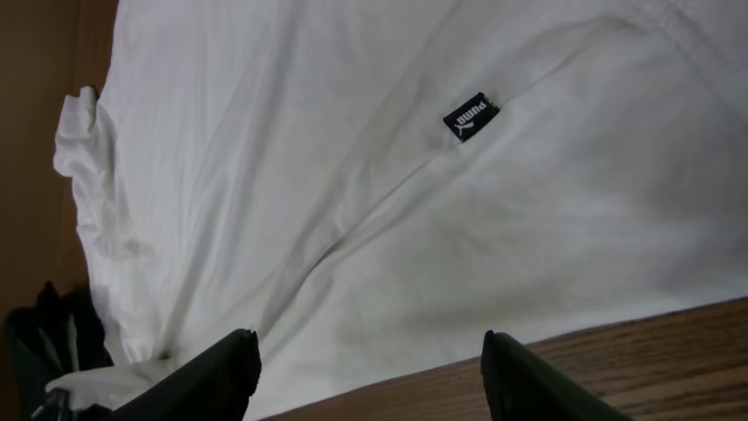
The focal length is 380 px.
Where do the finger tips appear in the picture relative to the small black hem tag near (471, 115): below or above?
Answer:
below
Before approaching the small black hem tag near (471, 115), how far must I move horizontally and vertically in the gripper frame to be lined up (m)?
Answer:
0.035 right / 0.046 up
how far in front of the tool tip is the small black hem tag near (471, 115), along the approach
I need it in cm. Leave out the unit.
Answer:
6.3
